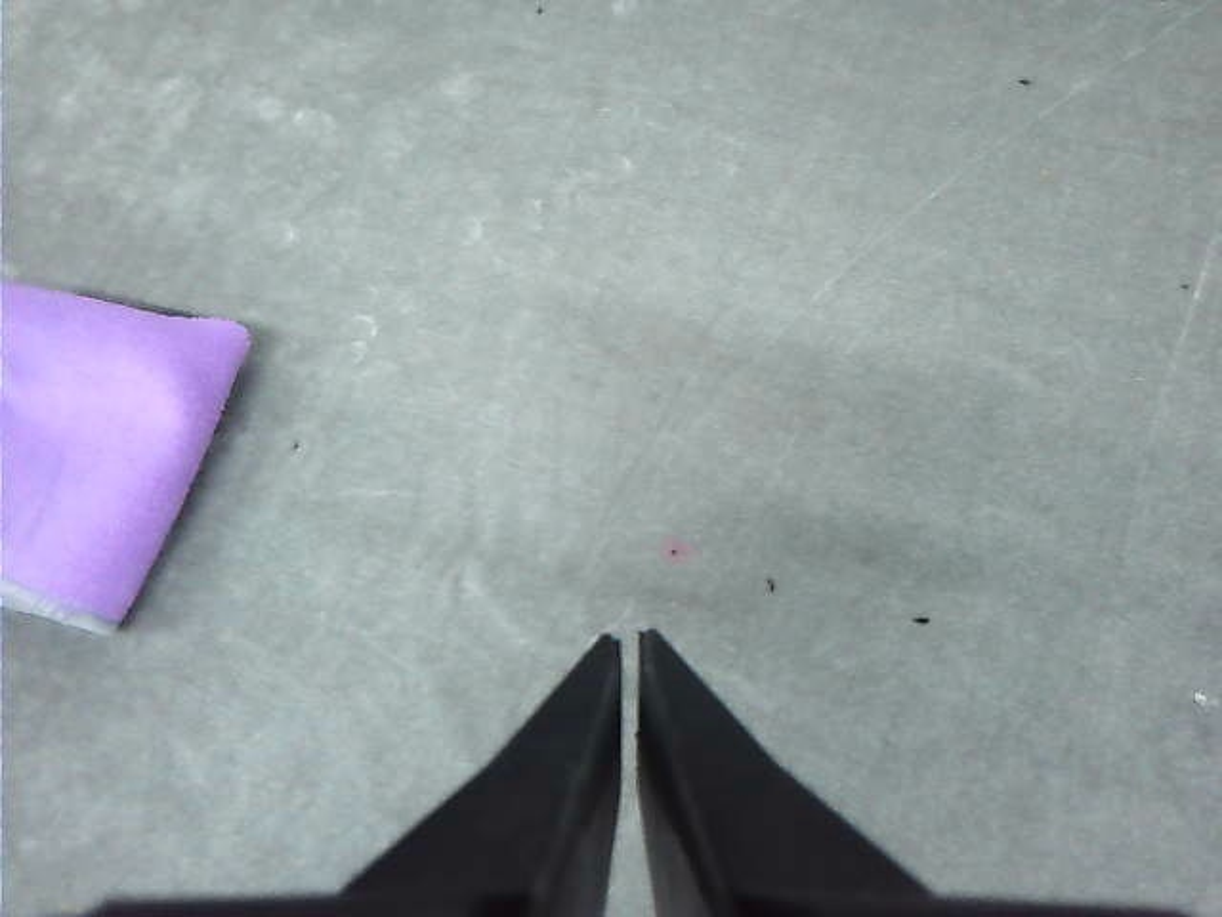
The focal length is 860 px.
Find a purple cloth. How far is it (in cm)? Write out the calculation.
Pixel: (117, 390)
Endpoints: (74, 622), (127, 307)
Size in pixels = √((127 - 74)² + (622 - 307)²) = 319 px
Physical size ≈ 11.7 cm
Depth = focal length × physical size / size in pixels = 860 × 11.7 / 319 = 31.5 cm
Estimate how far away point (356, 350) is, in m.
0.36
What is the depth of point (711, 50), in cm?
40.1
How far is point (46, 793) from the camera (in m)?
0.31
